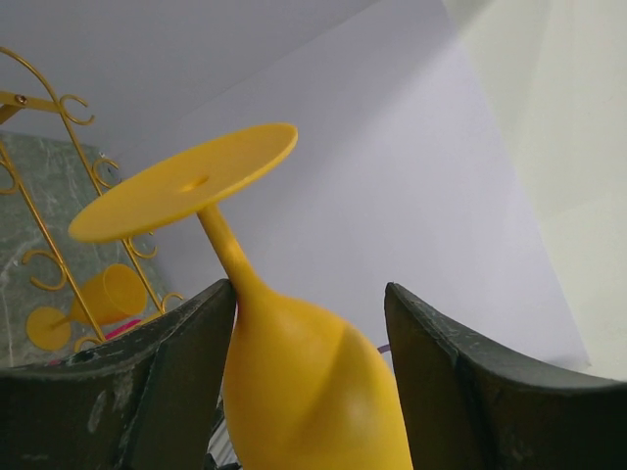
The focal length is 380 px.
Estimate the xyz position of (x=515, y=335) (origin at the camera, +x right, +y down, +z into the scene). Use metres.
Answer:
(0.476, 0.229, 0.890)

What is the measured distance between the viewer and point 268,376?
0.485 feet

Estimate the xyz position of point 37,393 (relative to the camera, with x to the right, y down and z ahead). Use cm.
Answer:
(-3.6, 2.0, 4.9)

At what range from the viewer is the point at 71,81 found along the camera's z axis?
665mm

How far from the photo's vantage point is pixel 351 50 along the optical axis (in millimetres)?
857

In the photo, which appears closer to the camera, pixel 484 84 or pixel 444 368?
pixel 444 368

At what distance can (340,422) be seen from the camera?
146 mm

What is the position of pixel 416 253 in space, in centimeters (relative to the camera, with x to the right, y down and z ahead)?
(24.3, 3.6, 89.4)

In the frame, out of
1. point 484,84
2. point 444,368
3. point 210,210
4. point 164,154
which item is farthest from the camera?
point 164,154

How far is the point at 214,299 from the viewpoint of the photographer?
12.6 centimetres

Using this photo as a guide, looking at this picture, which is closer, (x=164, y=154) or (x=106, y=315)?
(x=106, y=315)

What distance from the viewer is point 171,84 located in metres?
0.81

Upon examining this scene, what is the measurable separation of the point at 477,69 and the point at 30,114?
917 millimetres

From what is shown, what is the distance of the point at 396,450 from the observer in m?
0.15

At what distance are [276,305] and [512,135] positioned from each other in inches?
34.84

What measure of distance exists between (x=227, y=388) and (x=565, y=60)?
3.248 ft

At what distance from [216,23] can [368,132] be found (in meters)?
0.39

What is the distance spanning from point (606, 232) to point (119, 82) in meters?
1.08

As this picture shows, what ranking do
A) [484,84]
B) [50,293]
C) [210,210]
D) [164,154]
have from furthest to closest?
[164,154]
[484,84]
[50,293]
[210,210]

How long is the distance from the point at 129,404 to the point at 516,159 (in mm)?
960

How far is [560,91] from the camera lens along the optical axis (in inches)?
32.76

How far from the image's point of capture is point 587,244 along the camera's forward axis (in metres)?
0.87

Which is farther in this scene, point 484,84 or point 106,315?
point 484,84
